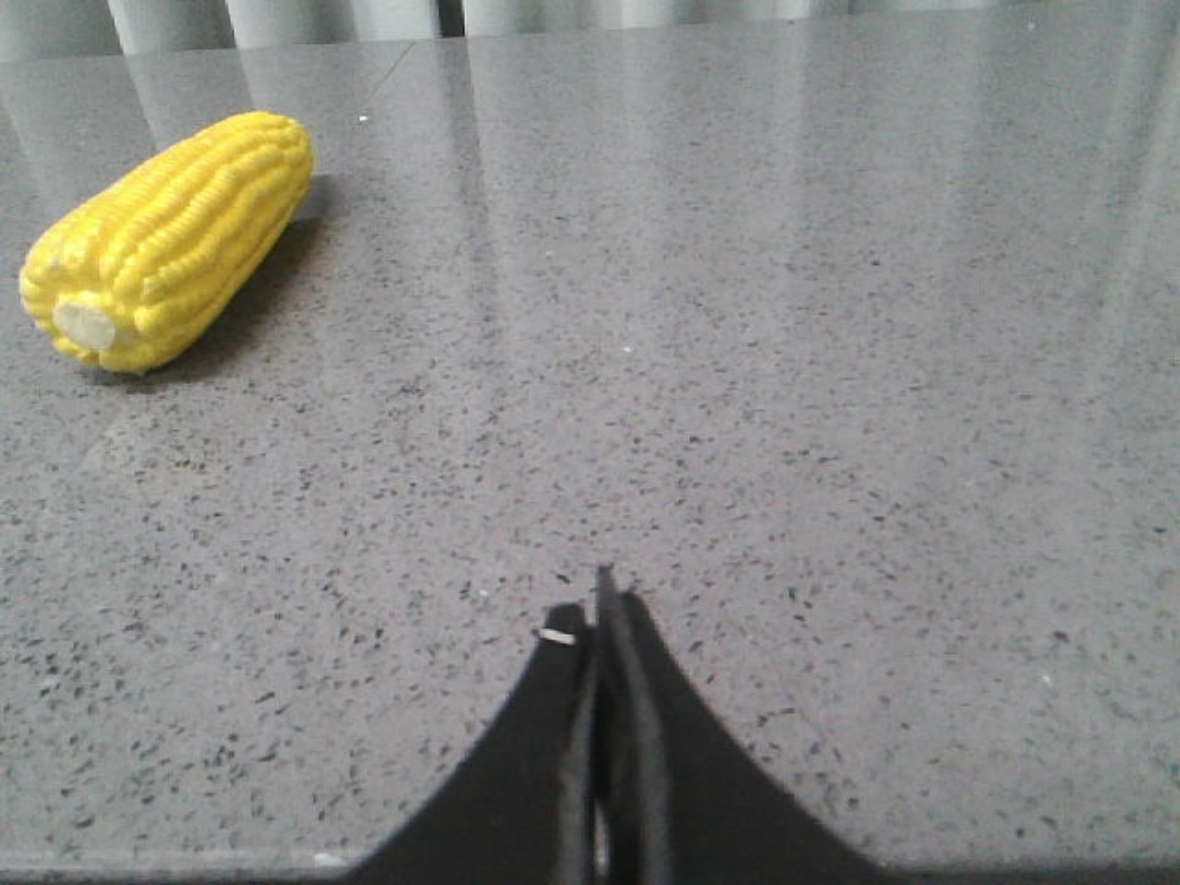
For the corn, the width is 5.5 cm.
From the viewpoint of this photo, the corn is 25.9 cm away.
